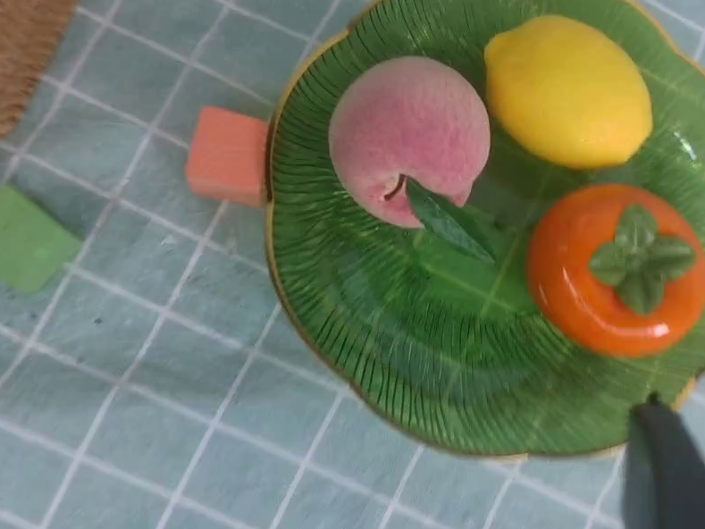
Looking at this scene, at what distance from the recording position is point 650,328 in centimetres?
37.1

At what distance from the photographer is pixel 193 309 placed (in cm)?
40.6

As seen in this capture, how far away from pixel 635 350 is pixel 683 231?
6.1 centimetres

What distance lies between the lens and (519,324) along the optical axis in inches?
16.61

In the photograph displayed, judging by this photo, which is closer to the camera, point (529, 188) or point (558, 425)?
point (558, 425)

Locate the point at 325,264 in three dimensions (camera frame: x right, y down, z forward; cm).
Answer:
(-1.3, 0.0, 40.7)

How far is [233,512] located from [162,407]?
6.1 cm

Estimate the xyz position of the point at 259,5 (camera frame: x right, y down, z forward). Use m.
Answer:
(-0.049, -0.137, 0.436)

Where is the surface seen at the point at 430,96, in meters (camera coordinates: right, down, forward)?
(0.034, -0.074, 0.355)

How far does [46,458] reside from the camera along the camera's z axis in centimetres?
38.7

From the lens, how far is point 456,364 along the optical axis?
1.332ft

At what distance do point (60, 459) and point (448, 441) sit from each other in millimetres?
180

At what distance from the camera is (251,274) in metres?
0.41

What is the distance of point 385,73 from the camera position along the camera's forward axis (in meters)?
0.36

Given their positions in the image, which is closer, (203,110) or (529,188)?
(203,110)

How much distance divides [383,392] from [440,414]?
0.03 meters

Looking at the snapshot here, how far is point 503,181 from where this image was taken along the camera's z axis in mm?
435

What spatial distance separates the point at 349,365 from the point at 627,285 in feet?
0.45

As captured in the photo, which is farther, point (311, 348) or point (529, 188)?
point (529, 188)

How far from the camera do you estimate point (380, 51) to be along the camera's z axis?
404 mm

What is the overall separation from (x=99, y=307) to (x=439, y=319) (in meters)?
0.17
